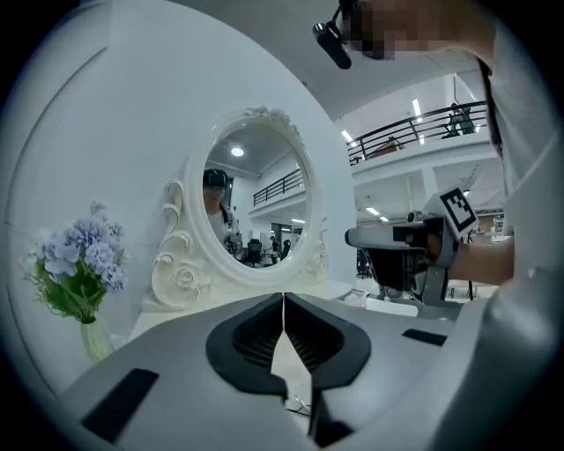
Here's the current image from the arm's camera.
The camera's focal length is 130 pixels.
i need the depth for the surface at (252, 282)
(A) 1192mm
(B) 369mm
(C) 664mm
Answer:
B
From this vantage point, how far off is the surface at (302, 194)?
(A) 615mm
(B) 1040mm
Answer:
A
Does the surface at (284, 152) or the surface at (187, 203) sit farther from the camera?
(A) the surface at (284, 152)
(B) the surface at (187, 203)
Answer:
A
How far is the surface at (199, 267) from where the picture was taken?
(A) 135mm
(B) 291mm
Answer:
B
Which is nearer to us in this shot, the surface at (328, 173) or the surface at (345, 123)?
(A) the surface at (328, 173)
(B) the surface at (345, 123)
Answer:
A
